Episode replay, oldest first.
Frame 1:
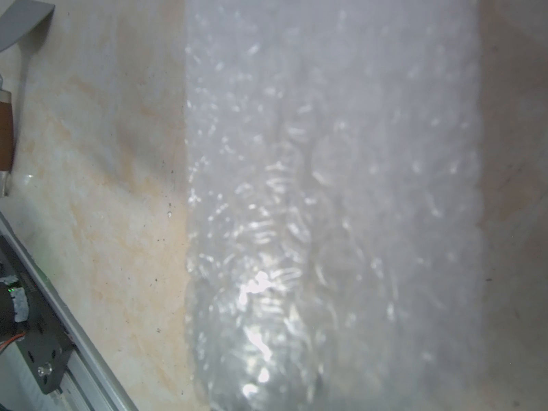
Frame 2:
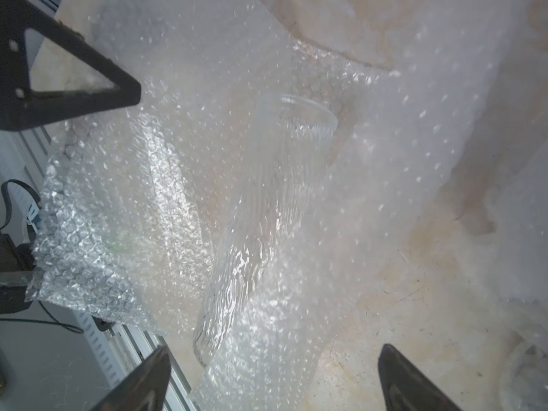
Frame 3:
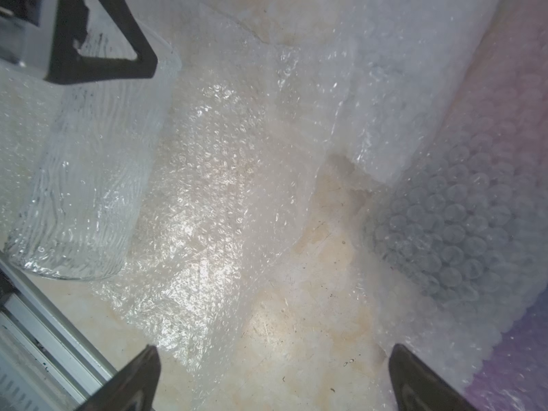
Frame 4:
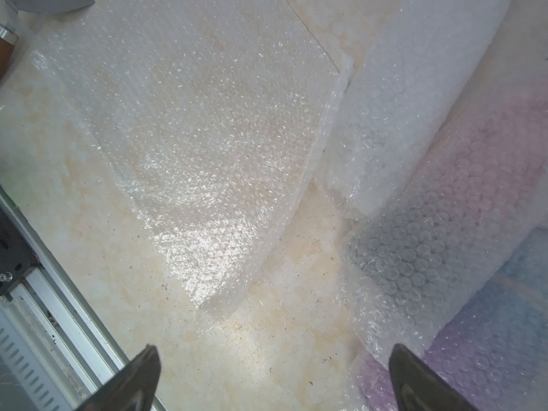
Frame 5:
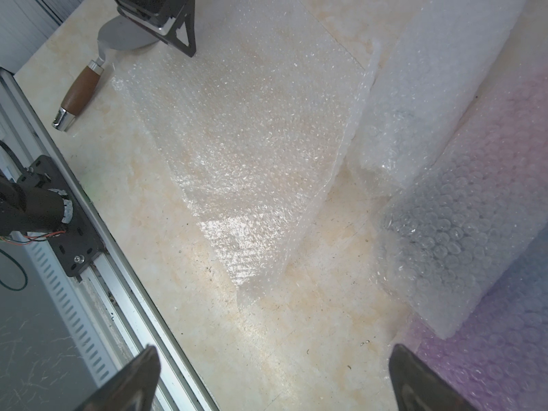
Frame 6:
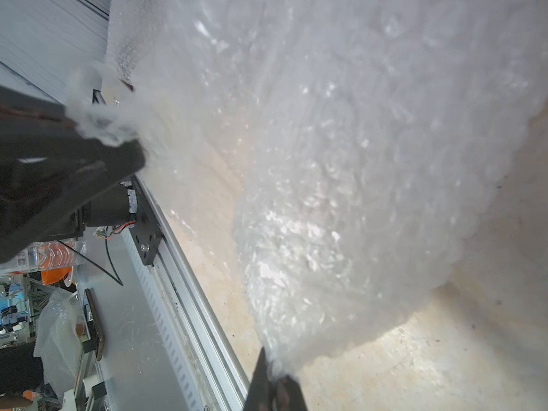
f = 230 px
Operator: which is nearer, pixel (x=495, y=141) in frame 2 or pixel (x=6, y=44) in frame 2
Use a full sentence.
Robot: Out of pixel (x=495, y=141) in frame 2 and pixel (x=6, y=44) in frame 2, closest to the camera is pixel (x=6, y=44) in frame 2.
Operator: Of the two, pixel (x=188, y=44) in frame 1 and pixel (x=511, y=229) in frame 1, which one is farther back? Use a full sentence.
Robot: Between pixel (x=188, y=44) in frame 1 and pixel (x=511, y=229) in frame 1, the object deeper in the scene is pixel (x=188, y=44) in frame 1.
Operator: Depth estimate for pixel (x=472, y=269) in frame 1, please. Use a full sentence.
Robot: Judging by eye, pixel (x=472, y=269) in frame 1 is 10.2 cm from the camera.
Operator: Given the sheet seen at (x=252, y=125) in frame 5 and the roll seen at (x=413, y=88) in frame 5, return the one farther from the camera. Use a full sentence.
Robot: Measured from the camera, the farther of the sheet seen at (x=252, y=125) in frame 5 and the roll seen at (x=413, y=88) in frame 5 is the sheet.
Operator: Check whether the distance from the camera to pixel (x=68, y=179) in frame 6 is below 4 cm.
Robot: nope
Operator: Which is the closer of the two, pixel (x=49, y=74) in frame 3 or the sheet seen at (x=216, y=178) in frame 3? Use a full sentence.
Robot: Depth-wise, of pixel (x=49, y=74) in frame 3 and the sheet seen at (x=216, y=178) in frame 3, the nearer is pixel (x=49, y=74) in frame 3.
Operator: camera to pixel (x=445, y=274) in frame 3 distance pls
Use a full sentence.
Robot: From where the picture was taken, pixel (x=445, y=274) in frame 3 is about 13.1 cm away.
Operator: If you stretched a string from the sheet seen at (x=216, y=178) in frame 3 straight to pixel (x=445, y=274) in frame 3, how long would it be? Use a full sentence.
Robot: Taking depth into account, the sheet seen at (x=216, y=178) in frame 3 and pixel (x=445, y=274) in frame 3 are 20.1 cm apart.
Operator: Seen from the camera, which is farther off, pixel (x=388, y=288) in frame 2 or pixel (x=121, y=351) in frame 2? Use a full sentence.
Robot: Of pixel (x=388, y=288) in frame 2 and pixel (x=121, y=351) in frame 2, the one farther from the camera is pixel (x=121, y=351) in frame 2.
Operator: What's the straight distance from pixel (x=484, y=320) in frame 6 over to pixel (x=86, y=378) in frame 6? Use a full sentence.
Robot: The distance of pixel (x=484, y=320) in frame 6 from pixel (x=86, y=378) in frame 6 is about 90.4 cm.
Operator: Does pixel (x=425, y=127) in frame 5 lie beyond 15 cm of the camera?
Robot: yep
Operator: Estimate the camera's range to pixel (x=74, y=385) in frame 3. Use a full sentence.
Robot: The distance from the camera to pixel (x=74, y=385) in frame 3 comes out to 27.3 cm.
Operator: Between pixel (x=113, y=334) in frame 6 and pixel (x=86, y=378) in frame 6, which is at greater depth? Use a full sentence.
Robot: As for pixel (x=113, y=334) in frame 6 and pixel (x=86, y=378) in frame 6, the farther away is pixel (x=86, y=378) in frame 6.
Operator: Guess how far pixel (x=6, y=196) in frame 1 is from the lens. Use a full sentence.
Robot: Seen from the camera, pixel (x=6, y=196) in frame 1 lies at a depth of 30.8 cm.
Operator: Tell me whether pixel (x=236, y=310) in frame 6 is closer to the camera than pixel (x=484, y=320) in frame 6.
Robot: nope
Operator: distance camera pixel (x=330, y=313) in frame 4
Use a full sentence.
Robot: Along the camera's viewing axis, pixel (x=330, y=313) in frame 4 is 27.7 cm out.
